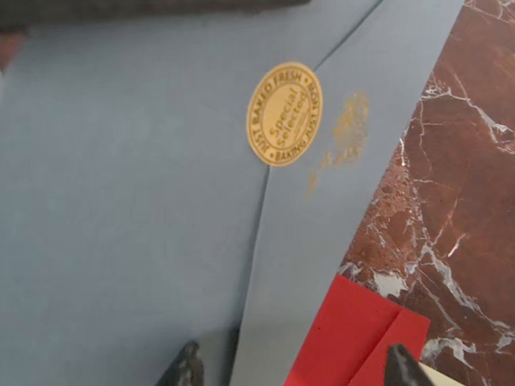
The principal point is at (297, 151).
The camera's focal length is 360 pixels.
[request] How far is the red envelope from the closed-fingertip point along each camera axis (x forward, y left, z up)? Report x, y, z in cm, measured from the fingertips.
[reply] (10.6, -3.0, -5.7)
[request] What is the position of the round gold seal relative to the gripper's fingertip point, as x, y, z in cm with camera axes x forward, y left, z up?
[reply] (-0.4, 0.2, 6.0)
